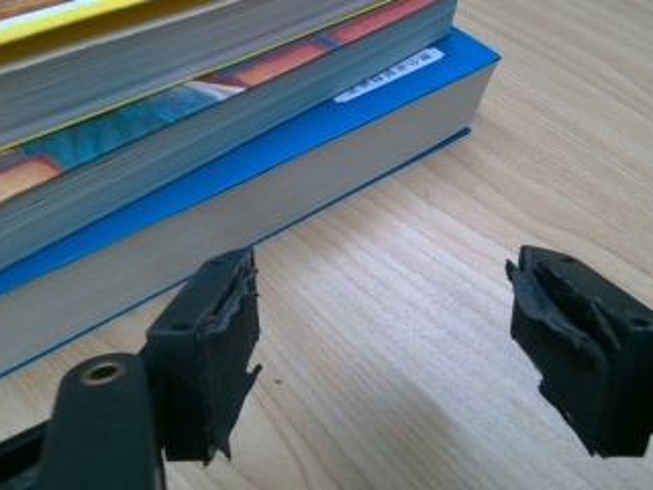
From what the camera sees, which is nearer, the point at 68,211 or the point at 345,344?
the point at 68,211

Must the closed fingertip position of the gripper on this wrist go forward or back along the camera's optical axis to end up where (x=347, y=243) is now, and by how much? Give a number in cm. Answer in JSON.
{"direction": "forward", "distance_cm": 4.3}

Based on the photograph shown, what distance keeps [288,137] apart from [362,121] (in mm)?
24

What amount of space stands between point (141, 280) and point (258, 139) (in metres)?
0.054

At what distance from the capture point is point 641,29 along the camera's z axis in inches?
9.05

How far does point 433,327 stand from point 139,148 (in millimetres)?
98

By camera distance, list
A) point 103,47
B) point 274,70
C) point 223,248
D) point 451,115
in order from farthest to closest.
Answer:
point 451,115 > point 223,248 > point 274,70 > point 103,47

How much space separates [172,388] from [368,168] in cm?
11.2

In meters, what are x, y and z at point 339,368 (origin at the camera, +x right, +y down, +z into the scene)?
(0.004, 0.037, 0.131)

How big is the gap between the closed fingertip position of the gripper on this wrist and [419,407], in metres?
0.044

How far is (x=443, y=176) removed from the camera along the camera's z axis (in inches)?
6.77

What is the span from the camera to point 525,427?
123mm

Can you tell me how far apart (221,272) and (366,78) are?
93mm

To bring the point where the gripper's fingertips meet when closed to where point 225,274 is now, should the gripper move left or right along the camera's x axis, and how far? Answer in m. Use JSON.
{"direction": "left", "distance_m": 0.033}

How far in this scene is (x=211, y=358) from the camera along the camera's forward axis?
67mm

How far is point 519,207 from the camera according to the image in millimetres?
165

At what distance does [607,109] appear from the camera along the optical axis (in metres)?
0.195

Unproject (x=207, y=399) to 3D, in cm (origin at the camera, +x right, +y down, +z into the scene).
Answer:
(-1.8, 2.3, 6.7)

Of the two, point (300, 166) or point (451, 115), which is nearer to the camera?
point (300, 166)

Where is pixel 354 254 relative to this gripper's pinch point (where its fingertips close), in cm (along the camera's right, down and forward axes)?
(-0.5, -0.3, 4.1)

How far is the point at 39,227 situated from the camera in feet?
0.352

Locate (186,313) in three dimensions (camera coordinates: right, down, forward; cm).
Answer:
(-2.2, 1.1, 7.0)

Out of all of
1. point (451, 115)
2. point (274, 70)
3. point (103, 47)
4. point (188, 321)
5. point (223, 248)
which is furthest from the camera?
point (451, 115)

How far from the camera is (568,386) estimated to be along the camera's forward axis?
0.248 feet

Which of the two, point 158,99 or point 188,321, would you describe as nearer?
point 188,321

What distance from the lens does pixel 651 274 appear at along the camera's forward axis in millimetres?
150

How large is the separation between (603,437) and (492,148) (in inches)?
5.33
